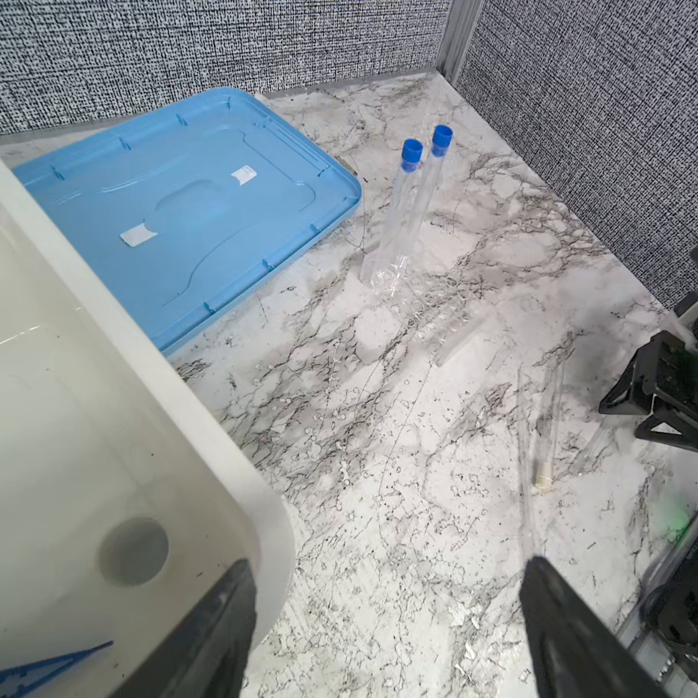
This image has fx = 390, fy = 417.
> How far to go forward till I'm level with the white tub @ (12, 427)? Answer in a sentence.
Ignoring sideways offset, the white tub @ (12, 427) is ahead of the fingertips along the approach axis by 18.6 centimeters.
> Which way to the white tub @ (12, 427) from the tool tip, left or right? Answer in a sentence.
The white tub @ (12, 427) lies to the gripper's left.
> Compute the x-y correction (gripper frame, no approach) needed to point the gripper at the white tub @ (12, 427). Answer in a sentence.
The sideways and vertical offset from the gripper's axis to the white tub @ (12, 427) is 28.4 centimeters left and 9.0 centimeters down.
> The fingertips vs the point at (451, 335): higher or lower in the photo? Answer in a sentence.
In the photo, the fingertips appear lower than the point at (451, 335).
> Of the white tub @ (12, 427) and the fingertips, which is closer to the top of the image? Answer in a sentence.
The white tub @ (12, 427) is nearer the top of the image than the fingertips.
